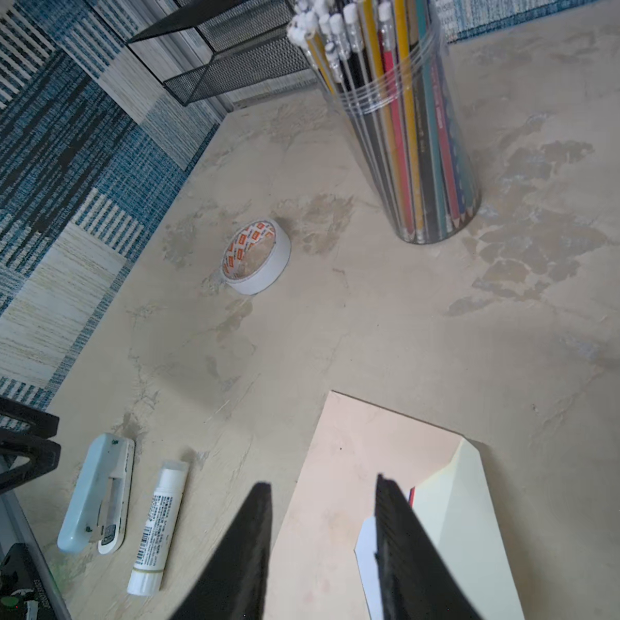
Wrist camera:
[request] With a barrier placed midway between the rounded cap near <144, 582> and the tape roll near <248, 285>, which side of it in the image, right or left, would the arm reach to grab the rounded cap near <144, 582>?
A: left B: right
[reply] A
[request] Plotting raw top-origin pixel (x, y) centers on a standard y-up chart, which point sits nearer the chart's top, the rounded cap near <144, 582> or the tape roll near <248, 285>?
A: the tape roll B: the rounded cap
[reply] B
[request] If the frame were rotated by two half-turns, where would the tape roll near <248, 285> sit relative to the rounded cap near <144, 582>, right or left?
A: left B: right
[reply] B
